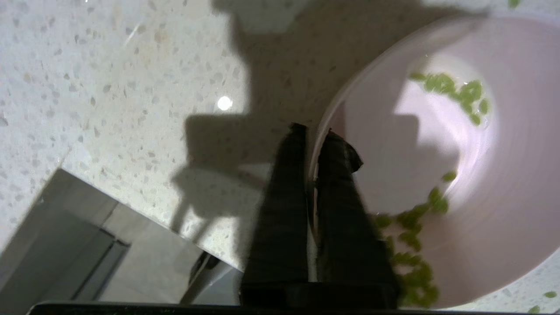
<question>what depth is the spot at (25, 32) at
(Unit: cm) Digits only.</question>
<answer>11.3</answer>
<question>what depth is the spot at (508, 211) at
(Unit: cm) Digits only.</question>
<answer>14.5</answer>
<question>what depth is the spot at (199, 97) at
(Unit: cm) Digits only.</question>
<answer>12.7</answer>
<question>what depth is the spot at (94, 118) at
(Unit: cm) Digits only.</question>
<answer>12.7</answer>
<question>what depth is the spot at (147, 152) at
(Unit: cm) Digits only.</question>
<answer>13.4</answer>
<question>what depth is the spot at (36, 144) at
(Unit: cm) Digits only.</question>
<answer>12.9</answer>
